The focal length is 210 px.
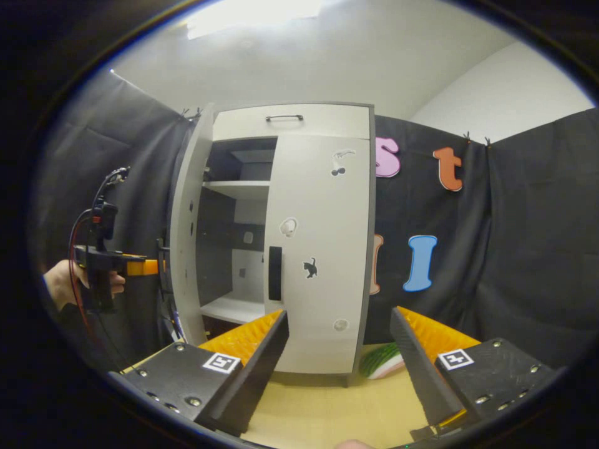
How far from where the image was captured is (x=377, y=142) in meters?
0.834

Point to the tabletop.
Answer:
(324,412)

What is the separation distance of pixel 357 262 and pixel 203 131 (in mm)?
593

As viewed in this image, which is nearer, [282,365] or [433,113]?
[282,365]

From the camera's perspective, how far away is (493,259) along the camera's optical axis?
0.674 metres

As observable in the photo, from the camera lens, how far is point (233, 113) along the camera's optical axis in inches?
21.81

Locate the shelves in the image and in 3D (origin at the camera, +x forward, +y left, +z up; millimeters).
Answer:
(236, 188), at (580, 196, 124)

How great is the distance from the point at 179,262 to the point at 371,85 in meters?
2.442

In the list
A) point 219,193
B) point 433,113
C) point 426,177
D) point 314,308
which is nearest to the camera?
point 314,308

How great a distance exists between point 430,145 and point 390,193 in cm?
41.7

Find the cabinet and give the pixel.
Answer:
(287, 243)

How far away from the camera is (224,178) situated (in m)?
0.674

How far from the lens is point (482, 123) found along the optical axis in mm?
806

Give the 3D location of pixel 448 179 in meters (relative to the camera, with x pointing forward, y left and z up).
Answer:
(0.792, -0.748, 0.273)

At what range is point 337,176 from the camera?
1.628 ft

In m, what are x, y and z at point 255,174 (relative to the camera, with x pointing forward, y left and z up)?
(0.801, 0.190, 0.235)

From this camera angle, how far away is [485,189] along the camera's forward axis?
748mm

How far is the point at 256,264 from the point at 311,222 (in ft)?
1.332

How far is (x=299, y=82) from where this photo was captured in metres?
1.714

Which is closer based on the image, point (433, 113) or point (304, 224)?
point (304, 224)
